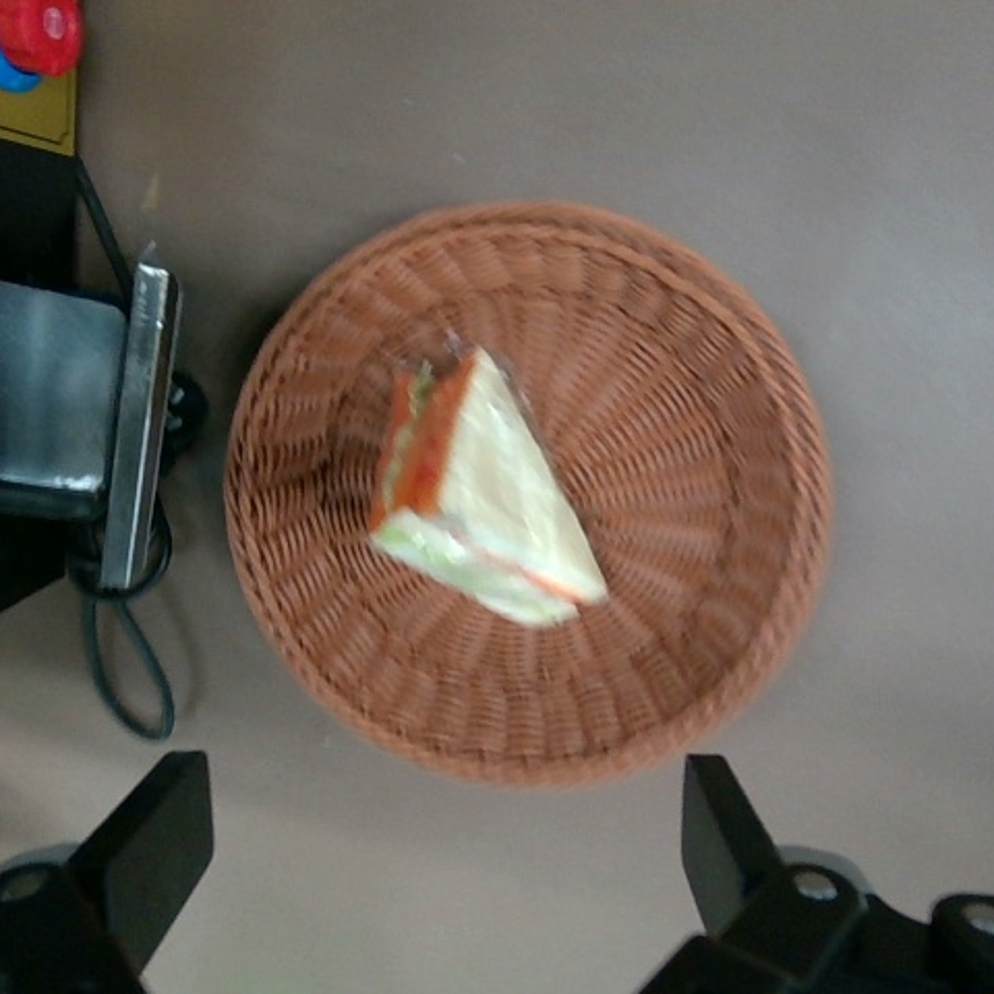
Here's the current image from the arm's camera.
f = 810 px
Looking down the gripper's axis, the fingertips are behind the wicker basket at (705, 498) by 25.9 centimetres.
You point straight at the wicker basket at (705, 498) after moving 11.3 centimetres to the right and 1.5 centimetres up.
